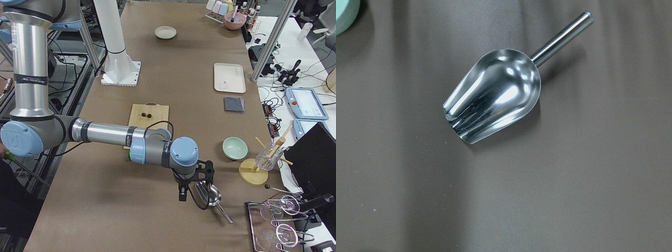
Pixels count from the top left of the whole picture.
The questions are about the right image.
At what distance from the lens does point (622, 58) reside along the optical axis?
1.163 ft

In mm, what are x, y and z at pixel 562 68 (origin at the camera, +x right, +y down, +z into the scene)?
(84, -83, 356)

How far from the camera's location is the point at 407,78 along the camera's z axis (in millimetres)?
359

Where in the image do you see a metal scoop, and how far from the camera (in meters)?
[494,94], 0.330 meters

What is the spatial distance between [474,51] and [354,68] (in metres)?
0.182

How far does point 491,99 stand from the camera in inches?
13.02

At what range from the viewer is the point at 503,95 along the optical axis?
330mm

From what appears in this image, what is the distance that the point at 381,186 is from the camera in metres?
0.350

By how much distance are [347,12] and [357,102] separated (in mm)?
124

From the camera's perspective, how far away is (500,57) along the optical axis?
31.9 cm

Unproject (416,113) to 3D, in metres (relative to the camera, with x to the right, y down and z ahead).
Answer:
(-0.129, -0.017, 0.356)

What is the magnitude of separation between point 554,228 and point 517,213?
0.055m

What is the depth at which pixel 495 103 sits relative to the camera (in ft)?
1.088

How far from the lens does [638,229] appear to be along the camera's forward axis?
0.338 metres

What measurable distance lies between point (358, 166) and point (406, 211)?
96mm
